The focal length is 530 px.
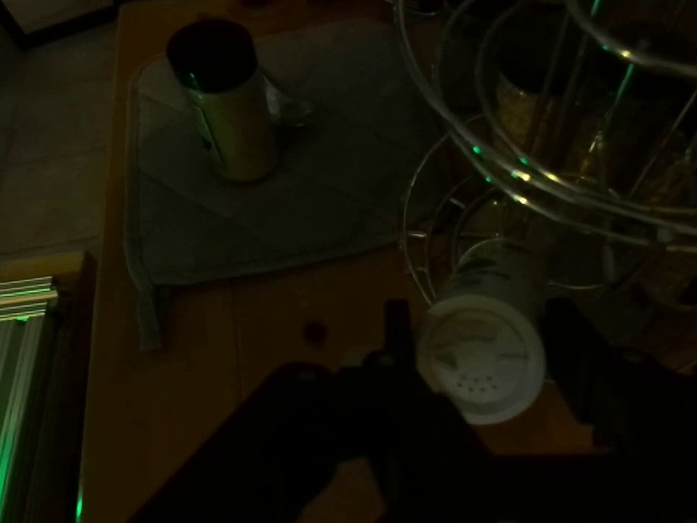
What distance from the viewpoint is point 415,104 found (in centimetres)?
37.3

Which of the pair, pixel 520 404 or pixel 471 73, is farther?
pixel 471 73

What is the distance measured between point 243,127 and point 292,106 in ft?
0.231

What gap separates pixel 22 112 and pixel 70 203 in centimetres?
42.4

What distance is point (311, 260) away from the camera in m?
0.316

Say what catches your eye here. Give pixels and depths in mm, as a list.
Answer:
- grey mat (323, 188): 341 mm
- dark-lidded jar (225, 102): 289 mm

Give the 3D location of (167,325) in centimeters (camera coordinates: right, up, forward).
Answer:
(-10.1, -3.6, 30.7)

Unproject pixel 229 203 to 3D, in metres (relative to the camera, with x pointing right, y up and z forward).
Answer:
(-0.074, 0.036, 0.340)

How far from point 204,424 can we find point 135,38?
31.7 cm

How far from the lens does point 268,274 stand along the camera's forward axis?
1.045 feet

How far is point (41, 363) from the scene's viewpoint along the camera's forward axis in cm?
41.3

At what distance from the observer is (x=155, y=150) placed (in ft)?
1.194

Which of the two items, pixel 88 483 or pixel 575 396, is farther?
pixel 88 483

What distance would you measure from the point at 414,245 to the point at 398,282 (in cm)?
2.6

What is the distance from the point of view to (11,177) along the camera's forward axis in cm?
151.1

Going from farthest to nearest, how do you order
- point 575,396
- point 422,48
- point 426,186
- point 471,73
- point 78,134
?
point 78,134
point 422,48
point 471,73
point 426,186
point 575,396

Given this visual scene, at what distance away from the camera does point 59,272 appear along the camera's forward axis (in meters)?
0.478

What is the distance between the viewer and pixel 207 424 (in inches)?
10.89
